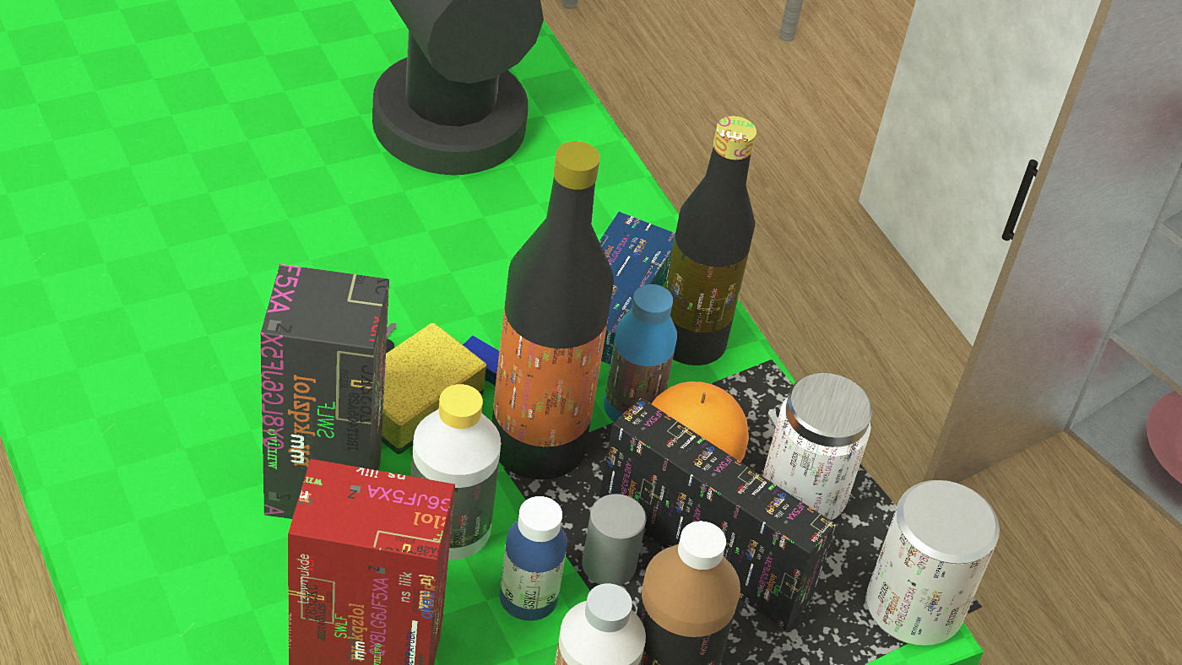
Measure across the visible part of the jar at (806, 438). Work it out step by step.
True span: about 6.7 cm
Opposite edges: (775, 428), (862, 456)
Span in the image = sqrt((862 - 775)^2 + (456 - 428)^2) = 91 px
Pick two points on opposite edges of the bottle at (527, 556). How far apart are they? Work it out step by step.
True span: about 4.2 cm
Opposite edges: (504, 553), (563, 563)
Span in the image = sqrt((563 - 504)^2 + (563 - 553)^2) = 60 px
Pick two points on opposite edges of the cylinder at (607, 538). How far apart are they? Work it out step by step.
True span: about 3.9 cm
Opposite edges: (587, 535), (640, 544)
Span in the image = sqrt((640 - 587)^2 + (544 - 535)^2) = 54 px
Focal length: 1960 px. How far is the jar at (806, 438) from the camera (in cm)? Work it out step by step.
Distance = focal length * true span / span in the image = 1960 * 6.7 / 91 = 144.3 cm
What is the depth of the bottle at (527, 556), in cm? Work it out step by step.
Distance = focal length * true span / span in the image = 1960 * 4.2 / 60 = 137.2 cm
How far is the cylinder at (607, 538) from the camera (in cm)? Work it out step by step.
Distance = focal length * true span / span in the image = 1960 * 3.9 / 54 = 141.6 cm
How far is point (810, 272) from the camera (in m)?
2.991
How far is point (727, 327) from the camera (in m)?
1.592
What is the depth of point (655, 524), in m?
1.465
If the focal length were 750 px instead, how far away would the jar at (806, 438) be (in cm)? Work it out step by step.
Distance = focal length * true span / span in the image = 750 * 6.7 / 91 = 55.2 cm
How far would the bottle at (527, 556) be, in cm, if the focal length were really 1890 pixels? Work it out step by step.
Distance = focal length * true span / span in the image = 1890 * 4.2 / 60 = 132.3 cm
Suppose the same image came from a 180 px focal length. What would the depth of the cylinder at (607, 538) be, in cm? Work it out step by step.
Distance = focal length * true span / span in the image = 180 * 3.9 / 54 = 13.0 cm
